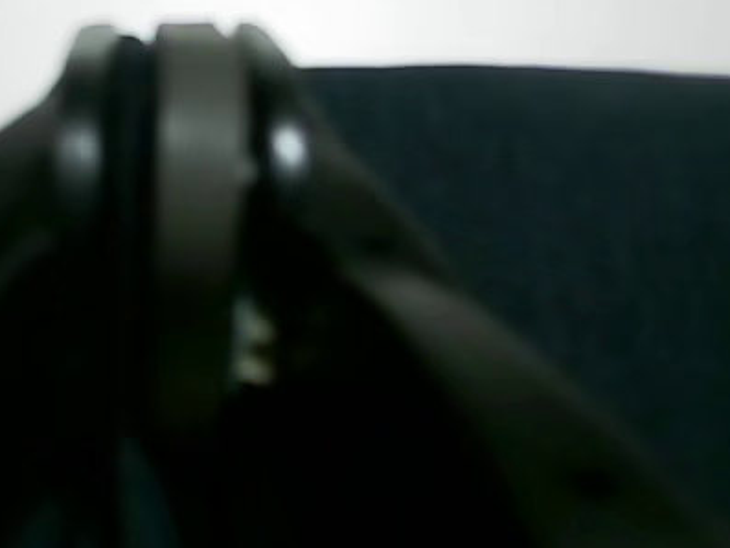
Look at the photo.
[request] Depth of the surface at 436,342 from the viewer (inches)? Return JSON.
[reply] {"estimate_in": 3.2}
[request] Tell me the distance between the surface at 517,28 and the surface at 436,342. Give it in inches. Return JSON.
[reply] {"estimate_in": 2.5}
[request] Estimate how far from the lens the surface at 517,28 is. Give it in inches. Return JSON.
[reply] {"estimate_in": 5.2}
